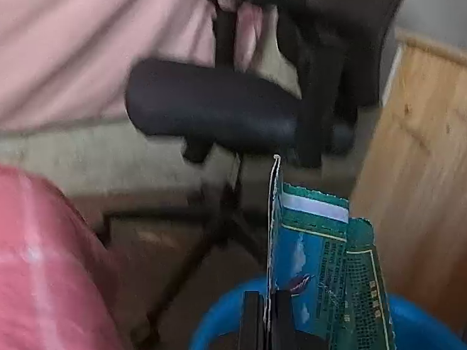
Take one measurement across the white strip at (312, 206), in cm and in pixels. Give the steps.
True span ≈ 2.7 cm
Opposite edges: (280, 198), (348, 215)
Span in the image = √((348 - 280)² + (215 - 198)²) = 70 px
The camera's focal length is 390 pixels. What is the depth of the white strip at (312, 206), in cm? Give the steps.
Depth = focal length × true span / span in the image = 390 × 2.7 / 70 = 15.0 cm
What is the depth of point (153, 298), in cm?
92.2
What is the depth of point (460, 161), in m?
0.581
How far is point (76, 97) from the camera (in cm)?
100.0
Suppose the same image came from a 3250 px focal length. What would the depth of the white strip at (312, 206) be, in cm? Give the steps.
Depth = focal length × true span / span in the image = 3250 × 2.7 / 70 = 125.4 cm
